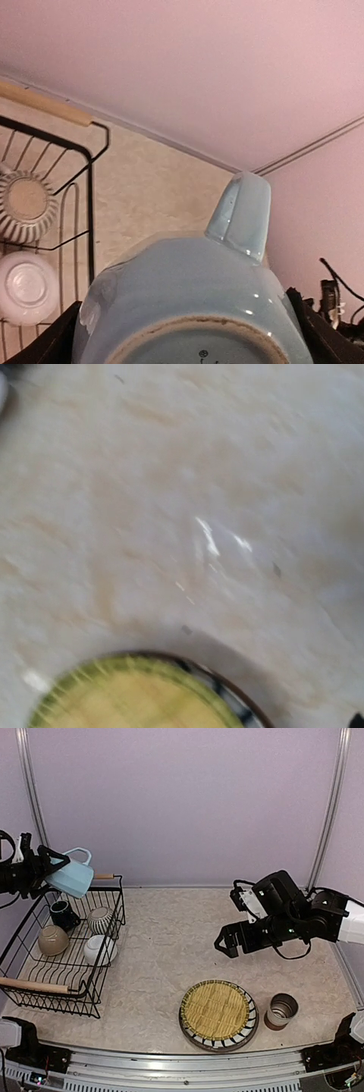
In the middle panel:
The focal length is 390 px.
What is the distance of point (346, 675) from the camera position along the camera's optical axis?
26.1 cm

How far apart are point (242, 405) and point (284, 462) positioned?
0.223 ft

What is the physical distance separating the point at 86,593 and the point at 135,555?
0.054 meters

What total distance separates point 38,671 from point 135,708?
0.112m

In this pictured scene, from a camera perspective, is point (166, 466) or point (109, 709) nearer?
point (109, 709)

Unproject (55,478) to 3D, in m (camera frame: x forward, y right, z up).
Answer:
(0.361, -0.122, 0.066)

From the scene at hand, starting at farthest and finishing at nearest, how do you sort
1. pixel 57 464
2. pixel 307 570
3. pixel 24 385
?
1. pixel 24 385
2. pixel 57 464
3. pixel 307 570

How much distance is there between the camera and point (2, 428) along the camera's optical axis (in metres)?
0.397

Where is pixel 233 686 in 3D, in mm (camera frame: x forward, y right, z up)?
(277, 38, -104)

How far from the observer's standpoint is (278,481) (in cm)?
30.9

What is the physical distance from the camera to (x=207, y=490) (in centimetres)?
32.1

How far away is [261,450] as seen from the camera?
319 mm

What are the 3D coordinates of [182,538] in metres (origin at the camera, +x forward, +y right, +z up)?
(0.316, 0.000, 0.006)

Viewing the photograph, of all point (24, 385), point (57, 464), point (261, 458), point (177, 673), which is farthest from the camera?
point (24, 385)

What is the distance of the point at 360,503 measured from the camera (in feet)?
0.948

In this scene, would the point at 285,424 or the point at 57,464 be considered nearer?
the point at 285,424

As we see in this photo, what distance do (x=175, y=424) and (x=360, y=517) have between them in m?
0.179

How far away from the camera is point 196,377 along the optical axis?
0.352 m

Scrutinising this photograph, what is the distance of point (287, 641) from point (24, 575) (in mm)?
237

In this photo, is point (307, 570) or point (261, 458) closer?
point (307, 570)

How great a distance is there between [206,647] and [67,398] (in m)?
0.287

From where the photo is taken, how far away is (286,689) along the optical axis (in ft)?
0.880

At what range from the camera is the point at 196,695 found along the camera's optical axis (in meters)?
0.240
